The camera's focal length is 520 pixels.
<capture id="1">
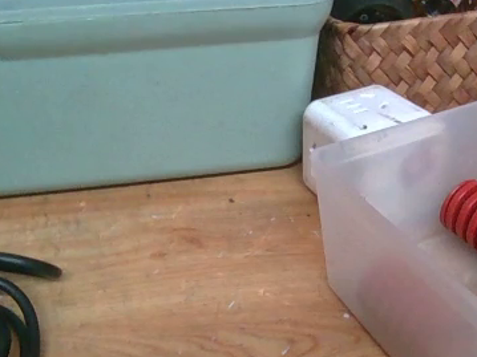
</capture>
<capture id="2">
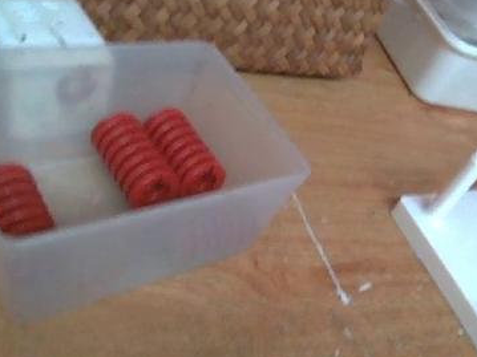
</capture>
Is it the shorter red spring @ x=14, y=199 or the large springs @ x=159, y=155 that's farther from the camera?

large springs

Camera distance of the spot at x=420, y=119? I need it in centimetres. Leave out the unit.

47.6

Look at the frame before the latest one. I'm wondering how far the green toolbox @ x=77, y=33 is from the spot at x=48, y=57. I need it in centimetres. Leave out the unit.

2.1

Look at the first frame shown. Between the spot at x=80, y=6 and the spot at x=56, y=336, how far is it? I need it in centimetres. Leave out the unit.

14.9

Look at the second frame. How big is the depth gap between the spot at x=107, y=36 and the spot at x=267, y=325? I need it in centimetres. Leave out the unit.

9.4

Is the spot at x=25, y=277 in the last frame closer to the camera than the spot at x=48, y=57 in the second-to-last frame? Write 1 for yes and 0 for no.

1

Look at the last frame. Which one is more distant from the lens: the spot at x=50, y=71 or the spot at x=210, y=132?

spot at x=210, y=132

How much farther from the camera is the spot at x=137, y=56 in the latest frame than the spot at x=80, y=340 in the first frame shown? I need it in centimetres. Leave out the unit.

5.5

